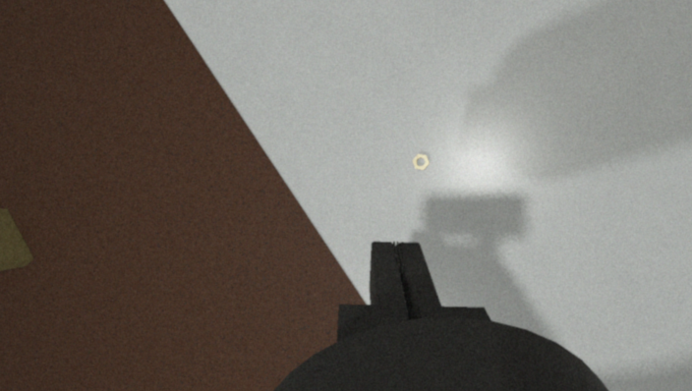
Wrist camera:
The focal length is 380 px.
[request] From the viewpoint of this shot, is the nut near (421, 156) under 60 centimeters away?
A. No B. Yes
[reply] B
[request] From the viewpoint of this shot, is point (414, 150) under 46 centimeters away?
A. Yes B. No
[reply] A
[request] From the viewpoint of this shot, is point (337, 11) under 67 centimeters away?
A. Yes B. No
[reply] A
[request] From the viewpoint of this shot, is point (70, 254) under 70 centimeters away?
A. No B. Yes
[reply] A
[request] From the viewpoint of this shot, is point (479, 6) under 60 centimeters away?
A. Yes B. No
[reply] A
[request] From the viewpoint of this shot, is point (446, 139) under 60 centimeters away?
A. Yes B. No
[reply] A
